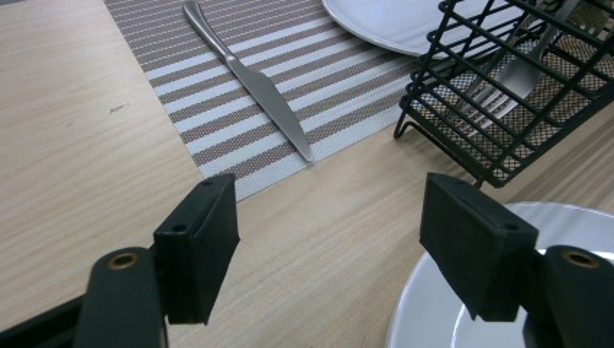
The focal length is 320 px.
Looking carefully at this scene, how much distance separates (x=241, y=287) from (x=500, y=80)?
0.642 ft

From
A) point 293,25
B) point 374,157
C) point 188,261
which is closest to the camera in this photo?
point 188,261

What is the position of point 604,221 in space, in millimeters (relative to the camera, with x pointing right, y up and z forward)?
(162, -25, 169)

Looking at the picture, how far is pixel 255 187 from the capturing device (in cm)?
19.8

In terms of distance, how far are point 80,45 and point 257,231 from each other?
243 mm

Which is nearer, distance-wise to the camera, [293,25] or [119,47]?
[119,47]

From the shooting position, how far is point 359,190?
7.88 inches

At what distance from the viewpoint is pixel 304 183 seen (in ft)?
0.66

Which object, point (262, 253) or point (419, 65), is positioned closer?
point (262, 253)

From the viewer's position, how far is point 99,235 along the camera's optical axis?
0.572 feet

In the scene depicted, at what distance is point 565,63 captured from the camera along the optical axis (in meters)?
0.28

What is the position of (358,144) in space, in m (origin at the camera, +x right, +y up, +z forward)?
(0.037, 0.022, 0.223)

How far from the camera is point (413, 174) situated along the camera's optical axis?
21.0 cm

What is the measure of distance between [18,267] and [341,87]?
0.770 feet

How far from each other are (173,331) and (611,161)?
30.7 centimetres

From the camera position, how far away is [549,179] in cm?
21.4

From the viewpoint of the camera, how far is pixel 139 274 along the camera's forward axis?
0.06m
